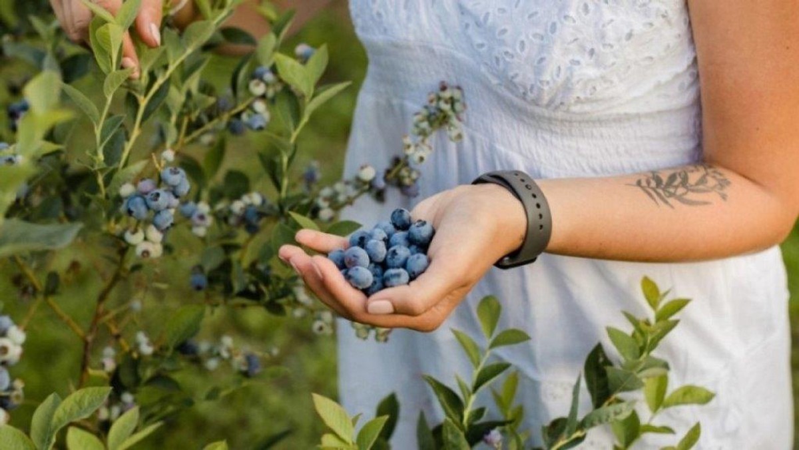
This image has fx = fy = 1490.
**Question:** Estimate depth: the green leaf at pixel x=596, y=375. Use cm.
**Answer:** Approximately 104.7cm.

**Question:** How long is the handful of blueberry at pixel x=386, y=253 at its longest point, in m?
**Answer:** Approximately 0.062m.

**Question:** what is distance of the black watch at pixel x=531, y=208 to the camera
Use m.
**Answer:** Approximately 0.960m.

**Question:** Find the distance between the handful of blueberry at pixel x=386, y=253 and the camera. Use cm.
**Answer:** Approximately 91.7cm.

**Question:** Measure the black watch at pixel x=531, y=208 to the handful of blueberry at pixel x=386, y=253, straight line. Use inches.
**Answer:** Approximately 4.2in.

